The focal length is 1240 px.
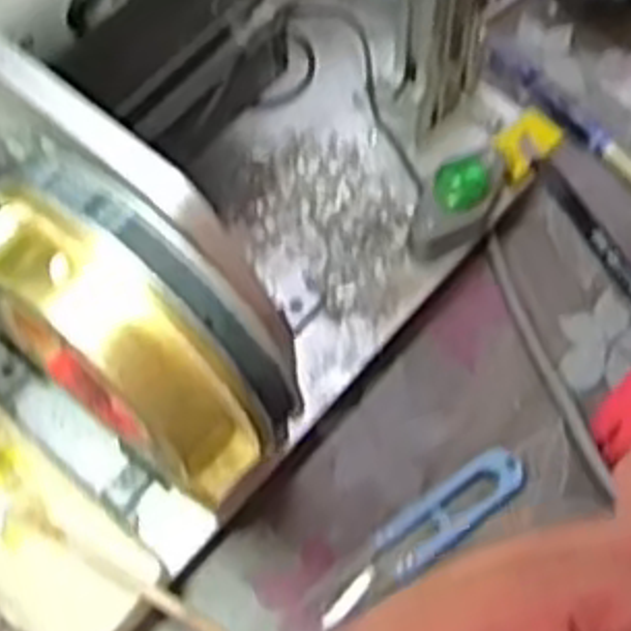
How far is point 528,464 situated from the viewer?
542 mm

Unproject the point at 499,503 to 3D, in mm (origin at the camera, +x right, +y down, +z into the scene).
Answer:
(78, 79, 533)

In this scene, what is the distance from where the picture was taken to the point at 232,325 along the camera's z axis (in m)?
0.368

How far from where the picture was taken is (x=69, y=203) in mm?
371

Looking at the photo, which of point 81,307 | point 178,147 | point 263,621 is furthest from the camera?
point 263,621

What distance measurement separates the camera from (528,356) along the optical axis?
562 millimetres

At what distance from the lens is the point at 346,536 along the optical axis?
0.539 m

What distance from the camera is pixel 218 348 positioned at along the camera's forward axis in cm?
36.5

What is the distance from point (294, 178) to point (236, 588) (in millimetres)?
182

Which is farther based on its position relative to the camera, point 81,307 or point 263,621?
point 263,621

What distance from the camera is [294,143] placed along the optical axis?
1.915 ft

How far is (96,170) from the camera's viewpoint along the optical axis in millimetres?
373

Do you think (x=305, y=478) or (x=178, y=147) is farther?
(x=305, y=478)

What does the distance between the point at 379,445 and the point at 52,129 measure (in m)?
0.234

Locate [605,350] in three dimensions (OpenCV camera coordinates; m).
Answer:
(0.132, 0.016, 0.564)

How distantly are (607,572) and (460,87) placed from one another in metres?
0.349

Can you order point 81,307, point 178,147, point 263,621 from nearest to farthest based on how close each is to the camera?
point 81,307
point 178,147
point 263,621

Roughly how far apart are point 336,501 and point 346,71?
0.673ft

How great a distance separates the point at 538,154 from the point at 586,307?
74 mm

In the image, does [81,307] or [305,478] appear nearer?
[81,307]

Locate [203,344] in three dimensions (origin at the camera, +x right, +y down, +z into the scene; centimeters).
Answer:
(-3.2, 0.8, 36.3)

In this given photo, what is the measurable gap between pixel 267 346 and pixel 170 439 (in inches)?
1.70

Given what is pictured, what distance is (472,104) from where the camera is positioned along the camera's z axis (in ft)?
1.925
